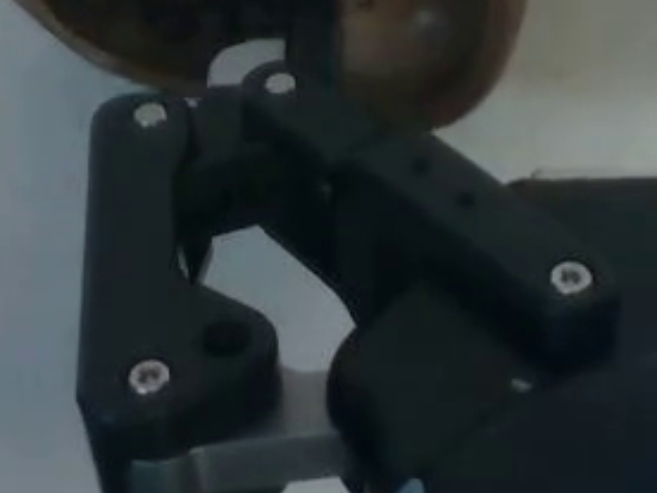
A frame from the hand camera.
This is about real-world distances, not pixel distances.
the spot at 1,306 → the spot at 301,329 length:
7 cm.
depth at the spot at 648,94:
29 cm.
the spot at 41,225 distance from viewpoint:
33 cm.
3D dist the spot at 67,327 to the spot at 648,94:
15 cm.
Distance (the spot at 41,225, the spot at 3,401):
6 cm.
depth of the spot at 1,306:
35 cm.
